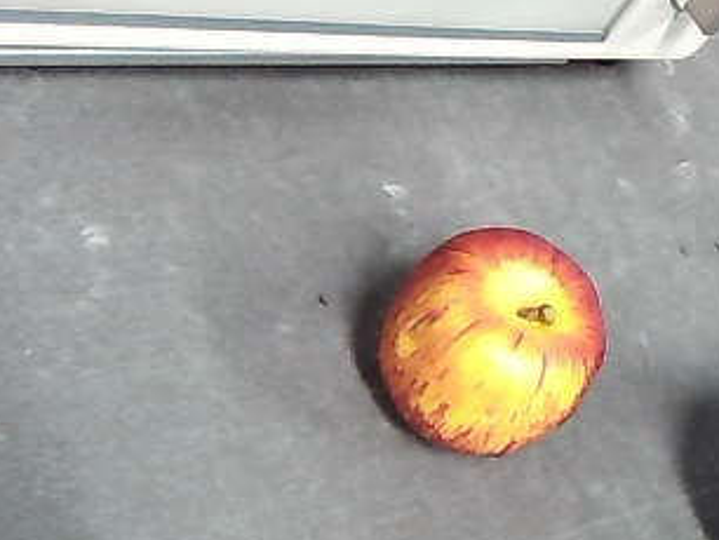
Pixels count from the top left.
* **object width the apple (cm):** 7
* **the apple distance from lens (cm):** 34
